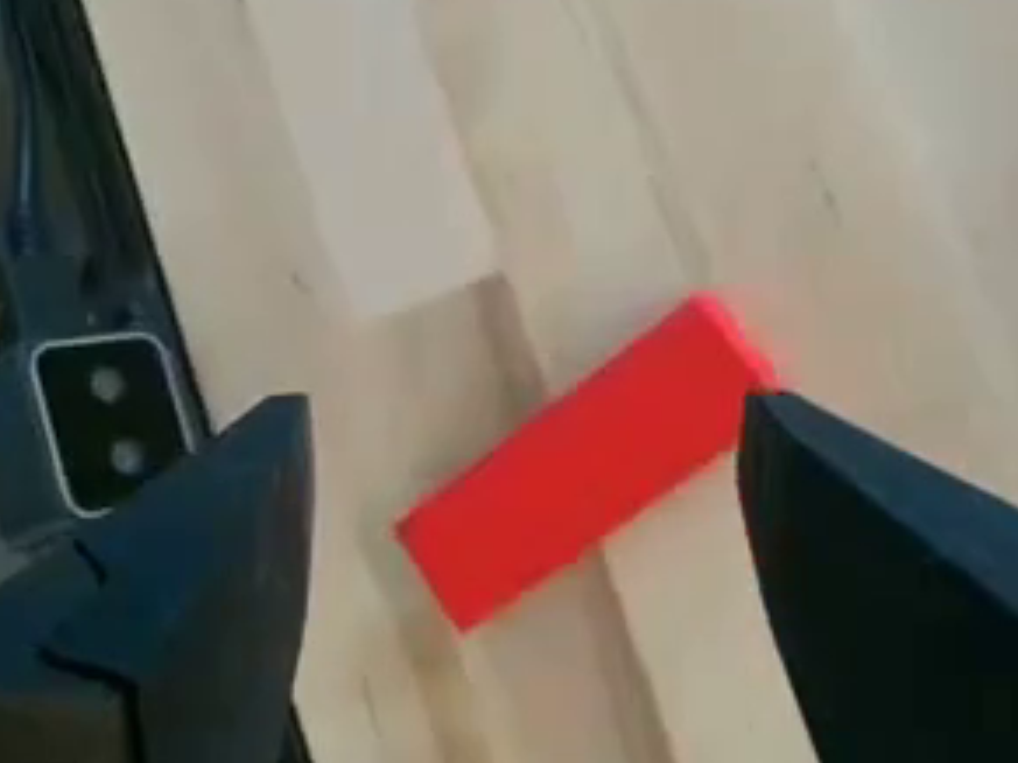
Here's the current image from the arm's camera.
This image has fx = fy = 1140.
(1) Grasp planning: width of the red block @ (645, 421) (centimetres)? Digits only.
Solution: 2.9
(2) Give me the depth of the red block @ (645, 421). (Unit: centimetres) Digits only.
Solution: 23.8
